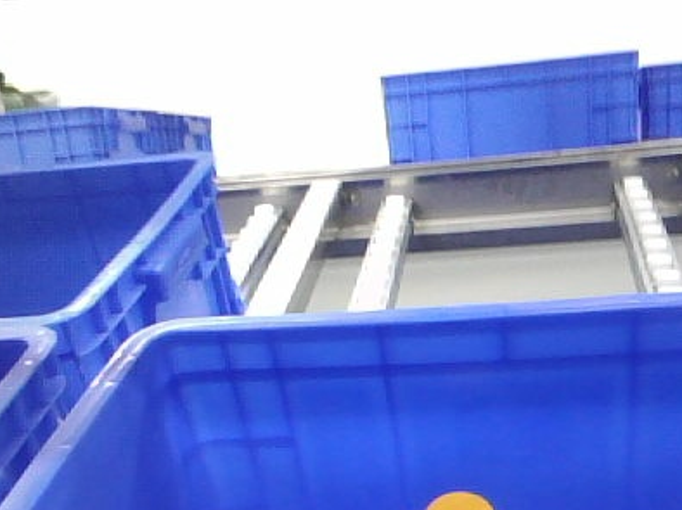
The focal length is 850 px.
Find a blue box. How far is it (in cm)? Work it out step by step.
Position in the image: (551, 104)
Edges: (388, 121), (638, 96)
Apparent size = √((638 - 388)² + (121 - 96)²) = 251 px
Physical size ≈ 42.1 cm
Depth = focal length · physical size / apparent size = 850 · 42.1 / 251 = 142.6 cm
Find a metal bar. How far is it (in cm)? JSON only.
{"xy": [274, 294], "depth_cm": 85.0}
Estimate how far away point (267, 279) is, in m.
0.881
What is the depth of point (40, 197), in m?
0.813
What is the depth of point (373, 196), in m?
1.150
